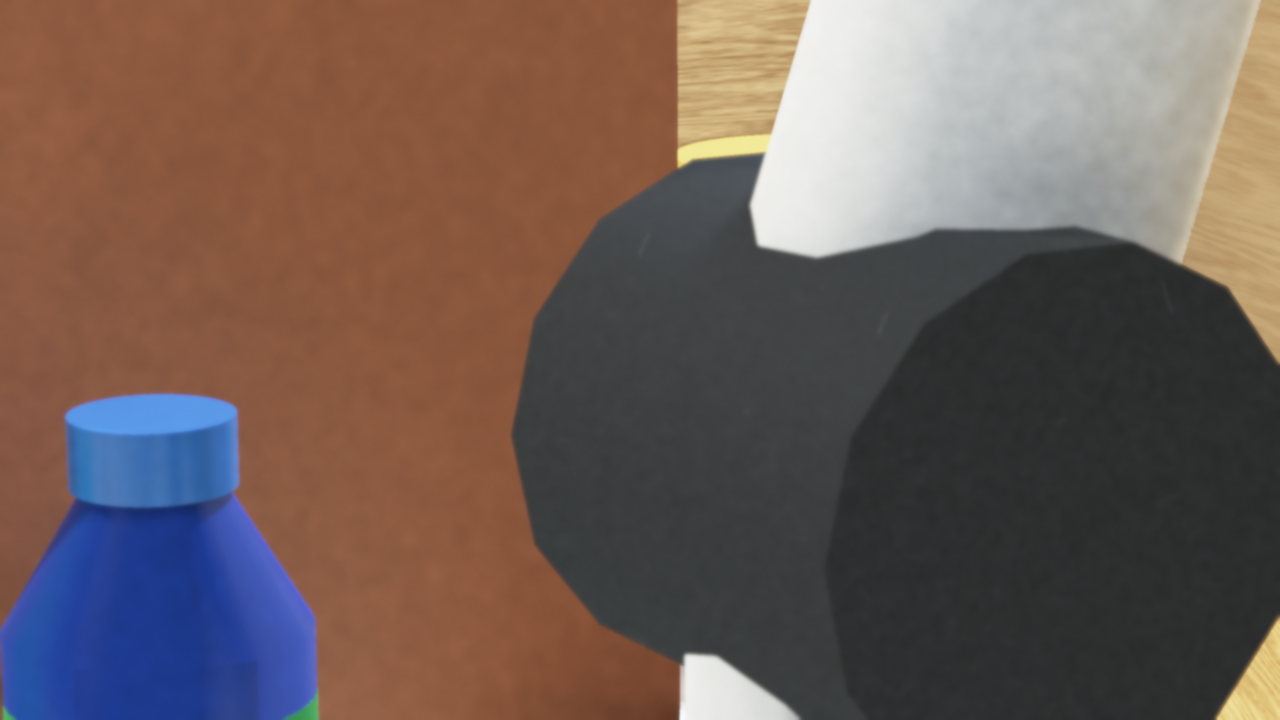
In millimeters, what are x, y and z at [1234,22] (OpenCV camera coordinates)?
(88, -50, 608)

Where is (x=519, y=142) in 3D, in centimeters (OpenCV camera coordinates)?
(-2.4, -4.4, 82.8)

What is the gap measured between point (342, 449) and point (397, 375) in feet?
0.062

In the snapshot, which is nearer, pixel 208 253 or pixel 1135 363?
pixel 1135 363

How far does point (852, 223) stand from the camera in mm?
600

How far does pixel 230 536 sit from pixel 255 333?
84 millimetres

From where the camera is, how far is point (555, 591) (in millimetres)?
854

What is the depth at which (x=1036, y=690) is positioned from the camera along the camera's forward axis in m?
0.592

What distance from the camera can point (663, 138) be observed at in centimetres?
85.3

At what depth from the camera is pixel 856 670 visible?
1.886 feet

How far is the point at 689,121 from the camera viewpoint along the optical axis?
483.8 cm

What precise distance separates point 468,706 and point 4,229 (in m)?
0.156

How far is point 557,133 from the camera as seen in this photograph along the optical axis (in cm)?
83.4

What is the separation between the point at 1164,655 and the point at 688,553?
72 millimetres

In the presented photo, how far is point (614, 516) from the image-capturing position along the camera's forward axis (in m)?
0.623

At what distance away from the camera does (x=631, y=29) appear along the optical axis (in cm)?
84.3

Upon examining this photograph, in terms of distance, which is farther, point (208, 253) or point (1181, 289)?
point (208, 253)

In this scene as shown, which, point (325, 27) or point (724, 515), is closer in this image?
point (724, 515)

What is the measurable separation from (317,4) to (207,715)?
155 mm

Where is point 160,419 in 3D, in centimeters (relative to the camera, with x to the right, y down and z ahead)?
(-8.4, 1.0, 71.6)

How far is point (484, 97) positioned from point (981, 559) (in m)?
0.263
